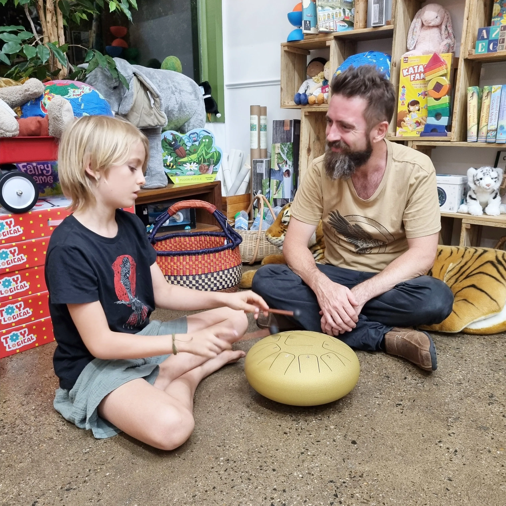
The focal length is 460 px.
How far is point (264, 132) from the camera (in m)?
2.94
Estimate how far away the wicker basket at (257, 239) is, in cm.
242.8
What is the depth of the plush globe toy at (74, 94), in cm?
189.4
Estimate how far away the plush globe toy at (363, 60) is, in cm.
228.1
